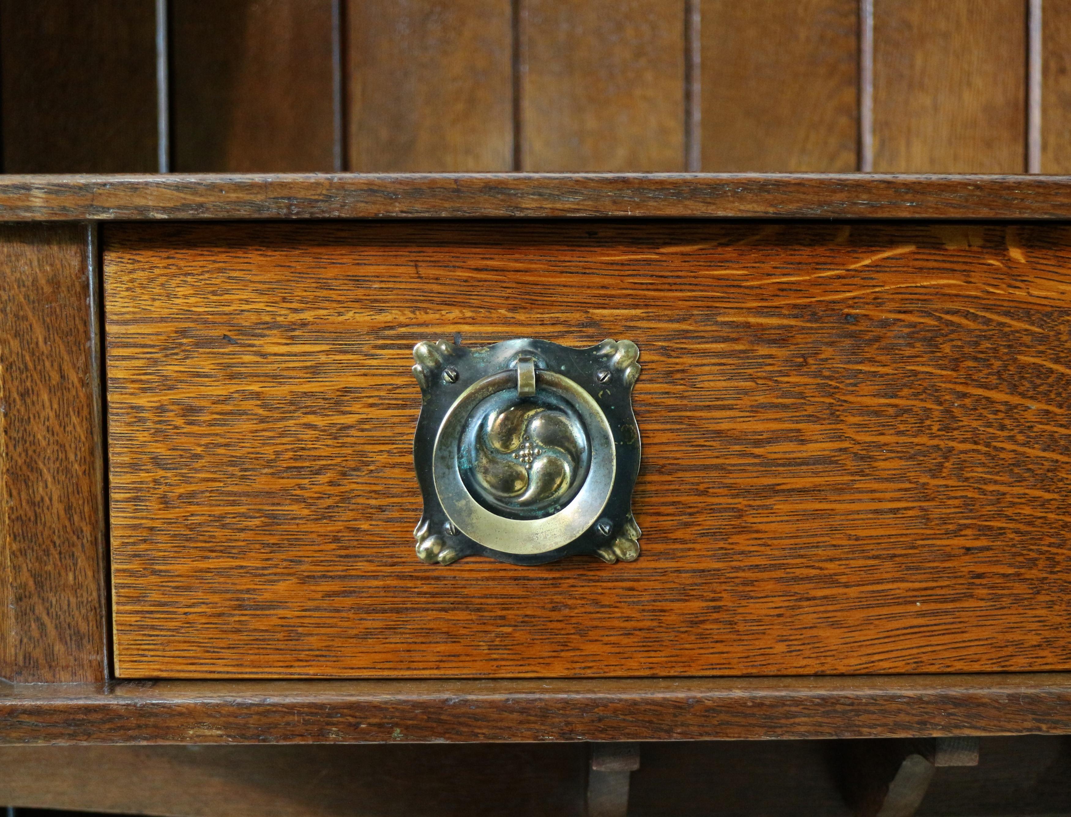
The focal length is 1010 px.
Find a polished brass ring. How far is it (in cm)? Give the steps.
Location: (525, 528)
Edges: (435, 489), (615, 455)
Size in pixels = √((615 − 435)² + (489 − 455)²) = 183 px
Actual size ≈ 5.5 cm
Depth = focal length × actual size ÷ size in pixels = 1010 × 5.5 ÷ 183 = 30.4 cm
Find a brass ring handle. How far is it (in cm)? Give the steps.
Location: (527, 452)
Edges: (413, 446), (638, 456)
Size in pixels = √((638 − 413)² + (456 − 446)²) = 225 px
Actual size ≈ 6.7 cm
Depth = focal length × actual size ÷ size in pixels = 1010 × 6.7 ÷ 225 = 30.1 cm
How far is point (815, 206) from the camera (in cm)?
29.1
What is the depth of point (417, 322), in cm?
30.1
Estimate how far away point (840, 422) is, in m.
0.302
